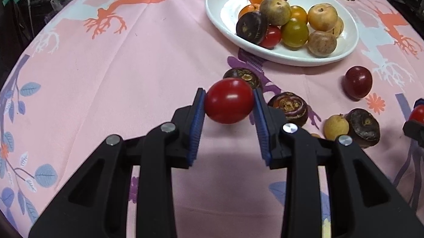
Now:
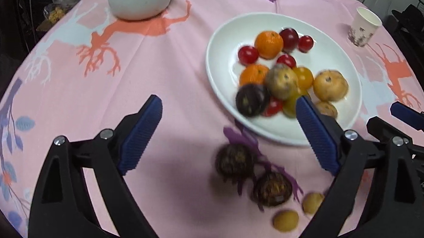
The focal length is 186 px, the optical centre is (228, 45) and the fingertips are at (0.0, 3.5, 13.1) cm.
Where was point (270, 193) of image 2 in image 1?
[284, 110]
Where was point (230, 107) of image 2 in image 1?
[231, 33]
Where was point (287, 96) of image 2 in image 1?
[283, 20]
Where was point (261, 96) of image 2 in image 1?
[258, 20]
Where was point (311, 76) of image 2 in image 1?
[305, 12]
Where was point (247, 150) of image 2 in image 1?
[254, 73]
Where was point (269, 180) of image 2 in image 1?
[281, 98]
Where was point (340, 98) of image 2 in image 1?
[337, 32]
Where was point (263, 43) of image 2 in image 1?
out of view
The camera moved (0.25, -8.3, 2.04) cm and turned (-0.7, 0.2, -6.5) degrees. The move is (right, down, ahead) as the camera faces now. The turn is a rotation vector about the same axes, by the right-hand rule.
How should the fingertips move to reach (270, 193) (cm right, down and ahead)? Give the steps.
Match in image 1: (284, 110)
Lens distortion: too large to triangulate
Depth ≈ 13.6 cm
Right of the camera ≈ 4.1 cm
Down from the camera ≈ 14.6 cm
From the fingertips = (right, down, depth) − fingertips = (4.1, 14.6, 13.6) − (0.0, 3.5, 13.1) = (4.1, 11.1, 0.5) cm
Between the fingers? no
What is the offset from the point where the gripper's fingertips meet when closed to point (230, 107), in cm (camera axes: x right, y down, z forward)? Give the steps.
Match in image 1: (231, 33)
Lens distortion: small
Without the rotation = (231, 33) rotated by (0.7, -0.2, 6.5) degrees = (232, 31)
Parallax in y = 31 − 107 = -76 px
Pixels from centre = 31 − 45 = -14 px
Depth = (focal length × move down − pixels from centre × move ahead) / parallax = (186 × (-8.3) − (-14) × 2.04) / (-76) = (-1543.8 − (-28.56)) / (-76) = -1515.24 / (-76) = 19.9 cm
Right of the camera ≈ 0.3 cm
Down from the camera ≈ 6.9 cm
From the fingertips = (right, down, depth) − fingertips = (0.3, 6.9, 19.9) − (0.0, 3.5, 13.1) = (0.3, 3.4, 6.8) cm
Between the fingers? no
